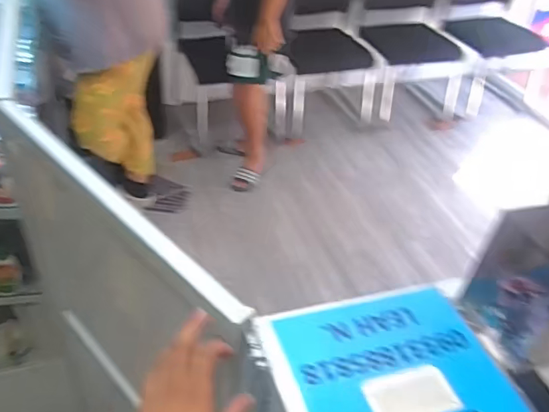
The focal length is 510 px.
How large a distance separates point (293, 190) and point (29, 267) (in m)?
1.45

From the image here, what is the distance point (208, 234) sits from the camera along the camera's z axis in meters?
2.11

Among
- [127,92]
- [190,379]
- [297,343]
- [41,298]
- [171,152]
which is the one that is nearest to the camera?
[190,379]

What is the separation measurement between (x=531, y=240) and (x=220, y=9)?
6.902 ft

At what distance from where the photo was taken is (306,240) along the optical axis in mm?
2157

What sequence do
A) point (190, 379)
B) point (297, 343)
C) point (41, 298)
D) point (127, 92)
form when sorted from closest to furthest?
point (190, 379) < point (297, 343) < point (41, 298) < point (127, 92)

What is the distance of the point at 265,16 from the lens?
200.5 cm

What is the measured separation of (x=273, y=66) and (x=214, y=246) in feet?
2.67

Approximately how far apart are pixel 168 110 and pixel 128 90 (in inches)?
35.23

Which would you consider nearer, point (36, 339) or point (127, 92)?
point (36, 339)

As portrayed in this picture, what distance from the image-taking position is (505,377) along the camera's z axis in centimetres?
52.7

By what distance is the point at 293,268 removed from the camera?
1.98 meters

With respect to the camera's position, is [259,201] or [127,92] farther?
[259,201]

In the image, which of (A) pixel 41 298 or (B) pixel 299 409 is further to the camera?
(A) pixel 41 298

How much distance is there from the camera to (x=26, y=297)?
3.622 ft

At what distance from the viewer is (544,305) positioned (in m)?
0.50

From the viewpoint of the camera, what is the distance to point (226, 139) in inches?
96.66

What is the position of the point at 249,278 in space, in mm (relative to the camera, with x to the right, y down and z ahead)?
(-98, 276, 1907)

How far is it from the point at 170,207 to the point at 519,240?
5.897ft

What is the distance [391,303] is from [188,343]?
0.24 metres

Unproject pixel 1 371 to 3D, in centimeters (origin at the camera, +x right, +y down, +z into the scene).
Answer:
(-67.7, 40.9, 120.5)

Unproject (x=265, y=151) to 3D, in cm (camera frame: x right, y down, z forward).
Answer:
(-4.8, -27.0, 254.5)

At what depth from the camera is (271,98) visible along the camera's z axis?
250.1 centimetres
